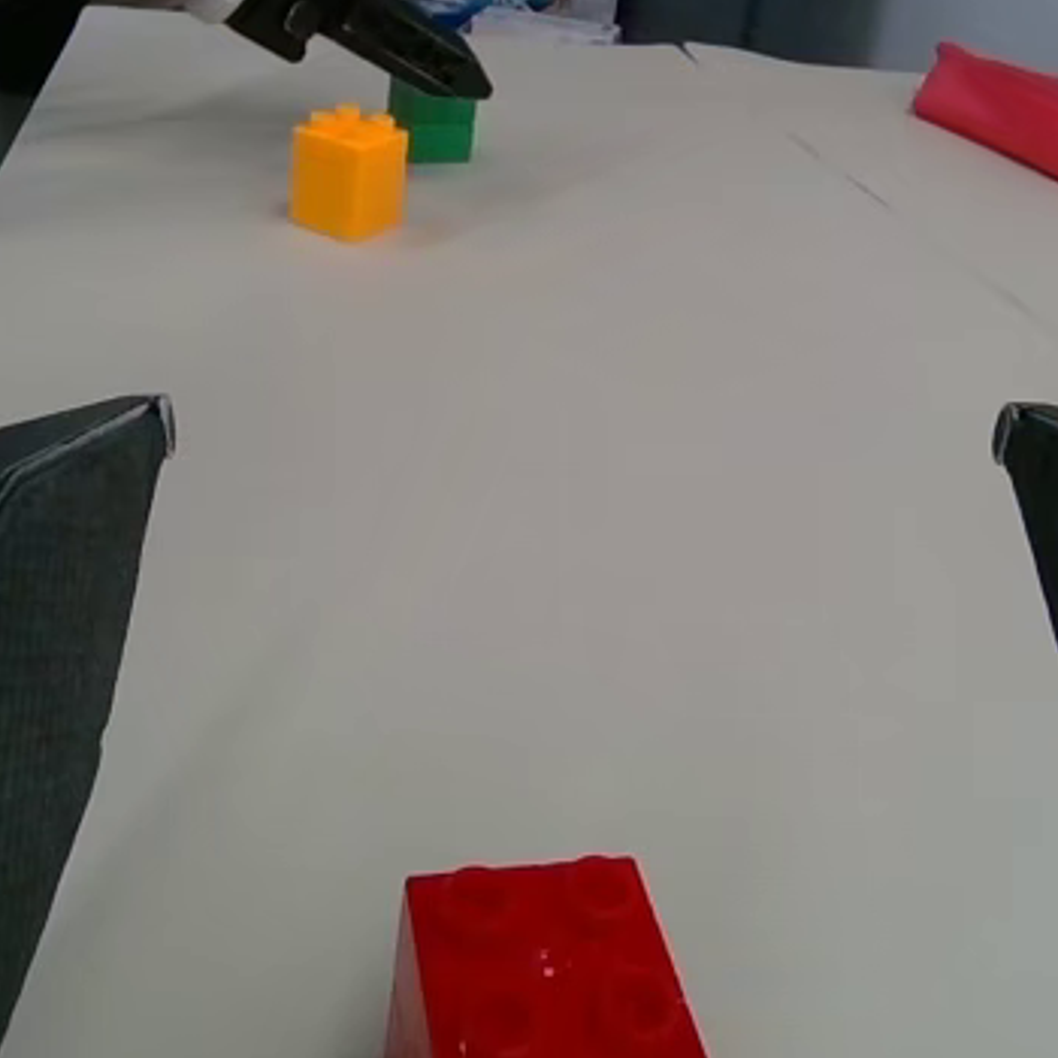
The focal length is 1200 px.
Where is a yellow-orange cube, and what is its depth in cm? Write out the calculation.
Position in the image: (352, 158)
Edges: (345, 240), (352, 107)
Size in the image = sqrt((352 - 345)^2 + (240 - 107)^2) = 133 px
Physical size: about 4.6 cm
Depth = focal length * physical size / size in the image = 1200 * 4.6 / 133 = 41.5 cm
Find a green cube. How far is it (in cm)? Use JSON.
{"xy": [439, 122], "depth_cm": 50.1}
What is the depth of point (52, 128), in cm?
47.6
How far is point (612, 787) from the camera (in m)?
0.213
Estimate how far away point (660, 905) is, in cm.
19.2
